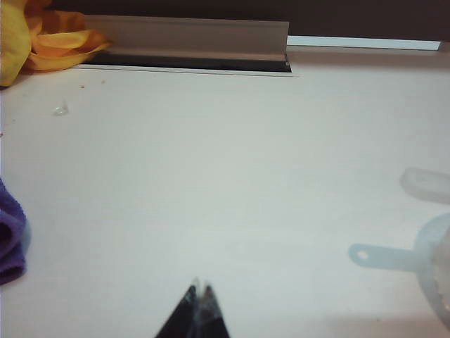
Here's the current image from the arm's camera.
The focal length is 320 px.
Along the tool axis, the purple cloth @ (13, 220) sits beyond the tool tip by 11.6 centimetres.
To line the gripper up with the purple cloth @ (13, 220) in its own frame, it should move 14.7 centimetres to the left and 6.2 centimetres down.
